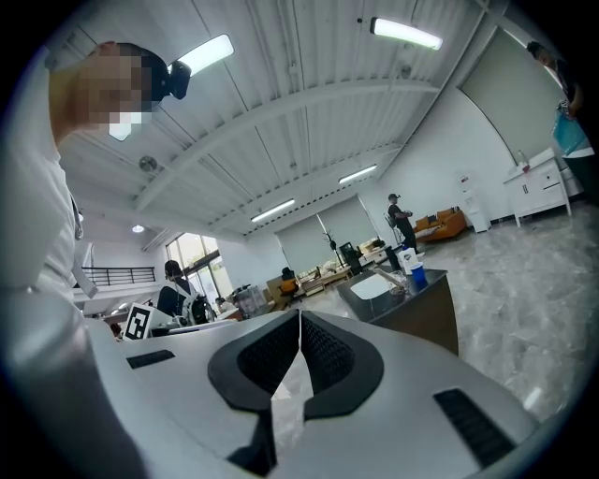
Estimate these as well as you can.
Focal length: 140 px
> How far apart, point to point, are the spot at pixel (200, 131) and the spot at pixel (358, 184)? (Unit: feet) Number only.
16.5
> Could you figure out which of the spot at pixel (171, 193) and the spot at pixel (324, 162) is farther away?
spot at pixel (324, 162)
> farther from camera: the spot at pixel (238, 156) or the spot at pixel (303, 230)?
spot at pixel (303, 230)
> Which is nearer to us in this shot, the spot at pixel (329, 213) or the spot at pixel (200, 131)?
spot at pixel (200, 131)
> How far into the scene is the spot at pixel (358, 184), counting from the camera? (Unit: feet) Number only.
15.9
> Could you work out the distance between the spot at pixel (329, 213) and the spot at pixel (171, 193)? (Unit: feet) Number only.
14.6
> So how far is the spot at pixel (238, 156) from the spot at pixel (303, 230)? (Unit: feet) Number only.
11.2
